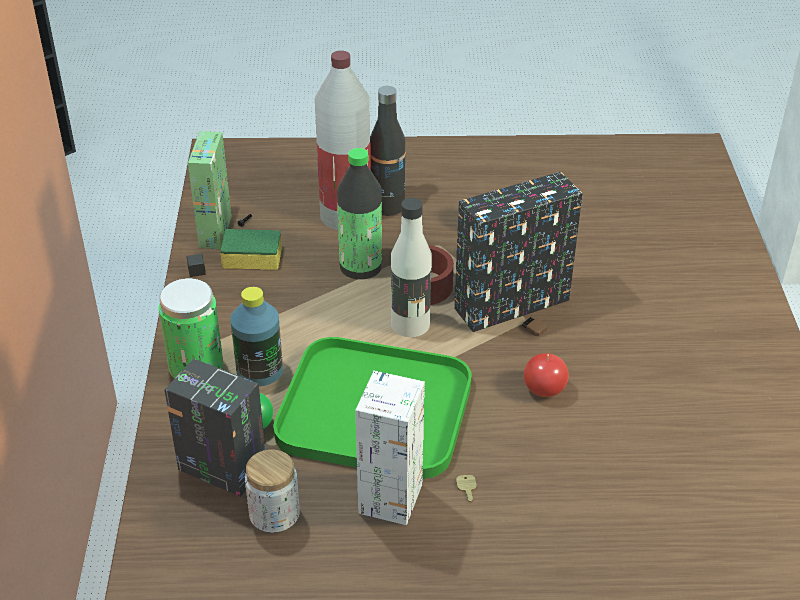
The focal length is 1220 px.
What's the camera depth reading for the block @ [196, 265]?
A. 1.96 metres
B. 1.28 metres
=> A
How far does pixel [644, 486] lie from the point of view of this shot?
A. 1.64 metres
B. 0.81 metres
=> A
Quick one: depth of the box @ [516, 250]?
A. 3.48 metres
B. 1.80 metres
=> B
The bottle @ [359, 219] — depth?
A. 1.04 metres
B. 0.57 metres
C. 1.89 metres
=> C
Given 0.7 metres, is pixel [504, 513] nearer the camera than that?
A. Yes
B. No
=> B
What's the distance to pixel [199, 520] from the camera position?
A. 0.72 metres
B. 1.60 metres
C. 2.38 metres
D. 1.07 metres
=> B
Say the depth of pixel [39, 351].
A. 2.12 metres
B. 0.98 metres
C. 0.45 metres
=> A
